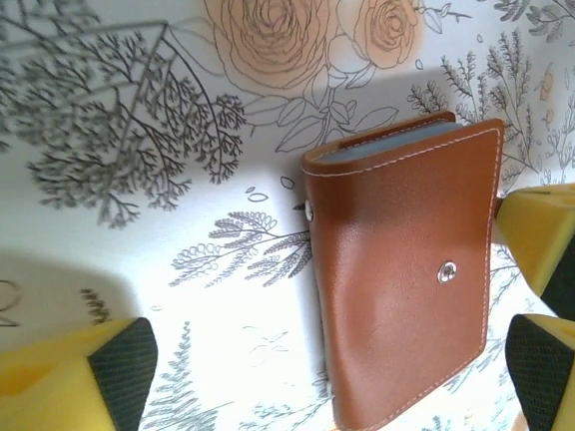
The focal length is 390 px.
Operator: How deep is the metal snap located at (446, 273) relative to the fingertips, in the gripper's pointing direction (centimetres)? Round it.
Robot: About 4 centimetres.
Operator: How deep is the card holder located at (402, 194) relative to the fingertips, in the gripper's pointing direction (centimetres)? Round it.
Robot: About 3 centimetres.
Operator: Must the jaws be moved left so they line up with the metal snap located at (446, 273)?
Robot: No.
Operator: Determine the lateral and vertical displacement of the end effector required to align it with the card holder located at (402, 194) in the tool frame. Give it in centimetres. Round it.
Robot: Right by 2 centimetres, up by 2 centimetres.
